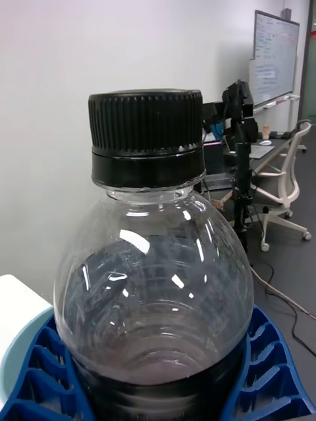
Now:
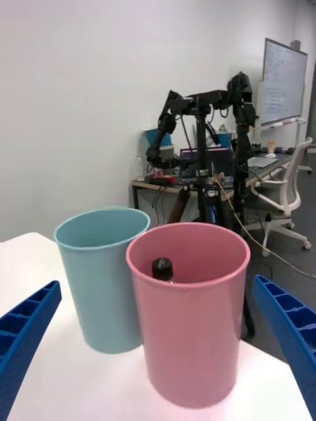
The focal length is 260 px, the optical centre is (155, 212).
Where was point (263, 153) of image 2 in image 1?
[258, 140]
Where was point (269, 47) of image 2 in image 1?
[259, 20]
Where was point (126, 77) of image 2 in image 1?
[103, 69]
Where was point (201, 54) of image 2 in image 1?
[186, 34]
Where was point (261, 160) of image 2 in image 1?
[256, 149]
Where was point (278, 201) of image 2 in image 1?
[277, 194]
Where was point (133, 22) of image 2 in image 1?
[107, 3]
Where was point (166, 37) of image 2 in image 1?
[146, 18]
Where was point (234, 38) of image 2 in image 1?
[221, 12]
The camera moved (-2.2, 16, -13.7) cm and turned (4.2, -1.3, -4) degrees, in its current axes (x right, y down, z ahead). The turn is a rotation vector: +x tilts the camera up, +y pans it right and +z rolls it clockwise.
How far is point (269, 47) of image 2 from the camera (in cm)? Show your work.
Same point in image 1: (259, 20)
Lens distortion: too large to triangulate
Estimated depth ~ 278.8 cm
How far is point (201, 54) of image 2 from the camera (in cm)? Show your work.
Same point in image 1: (186, 34)
Lens distortion: too large to triangulate
Estimated depth ~ 239.4 cm
